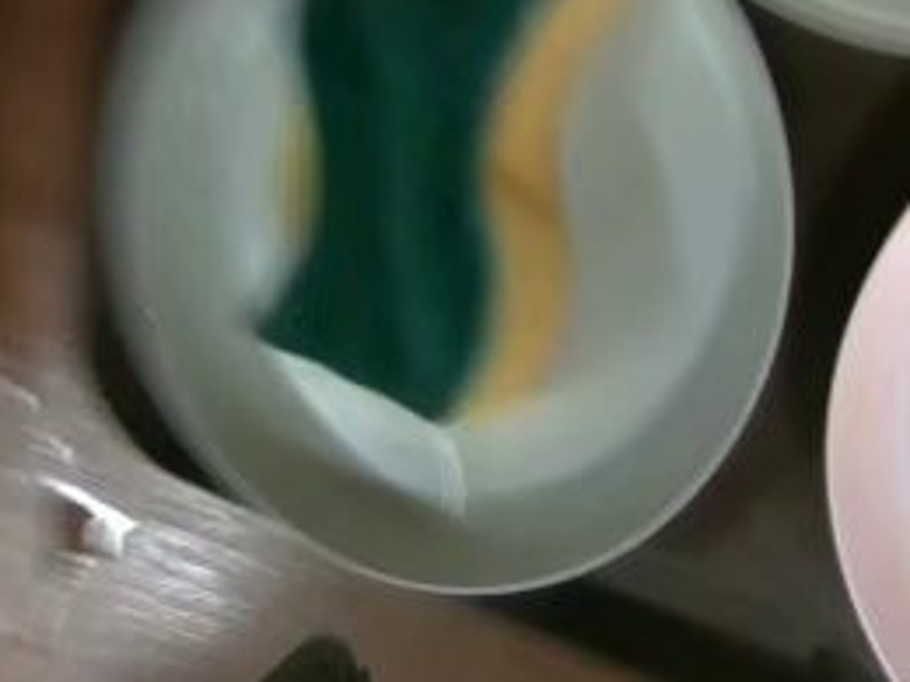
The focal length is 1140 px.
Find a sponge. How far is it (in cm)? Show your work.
Pixel: (460, 12)
Endpoints: (296, 133), (558, 181)
Size in pixels = sqrt((558 - 296)**2 + (181 - 133)**2) = 266 px
Physical size ~ 6.9 cm
Depth = focal length * physical size / size in pixels = 1140 * 6.9 / 266 = 29.6 cm
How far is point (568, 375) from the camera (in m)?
0.310
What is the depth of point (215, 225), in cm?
34.6
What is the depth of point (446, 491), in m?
0.326
